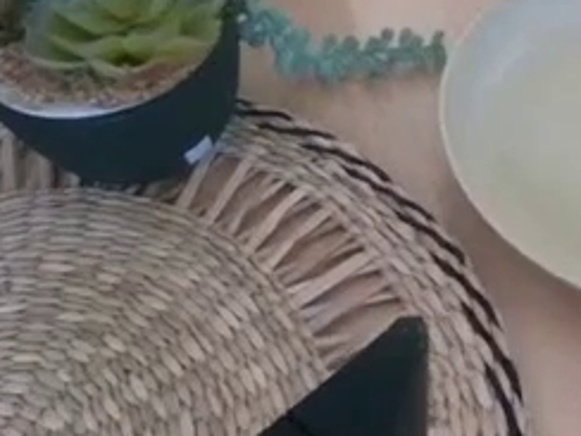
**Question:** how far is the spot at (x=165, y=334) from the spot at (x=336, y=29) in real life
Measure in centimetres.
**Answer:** Approx. 17.8 cm

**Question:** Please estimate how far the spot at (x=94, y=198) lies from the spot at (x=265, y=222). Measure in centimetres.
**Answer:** Approx. 7.5 cm

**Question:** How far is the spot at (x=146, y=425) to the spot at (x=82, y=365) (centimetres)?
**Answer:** Approx. 3.7 cm

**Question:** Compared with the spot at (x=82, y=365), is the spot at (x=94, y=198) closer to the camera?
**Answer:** No

